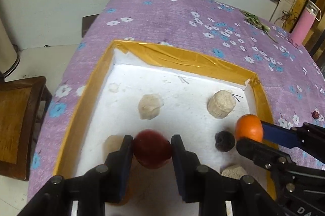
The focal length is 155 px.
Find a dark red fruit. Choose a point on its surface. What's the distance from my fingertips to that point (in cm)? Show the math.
Where the fingertips would meet: at (151, 139), depth ≈ 13.1 cm
Dark red fruit: at (152, 148), depth ≈ 10.7 cm
Ahead = object depth - fingertip depth = 10.7 - 13.1 = -2.4 cm
Right of the fingertips ≈ 0.1 cm
Down from the fingertips ≈ 0.1 cm
Distance = √(ahead² + right² + down²) = √((-2.4)² + 0.1² + 0.1²) = 2.4 cm
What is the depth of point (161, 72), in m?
0.226
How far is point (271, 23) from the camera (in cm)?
49.8
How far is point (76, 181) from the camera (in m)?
0.072
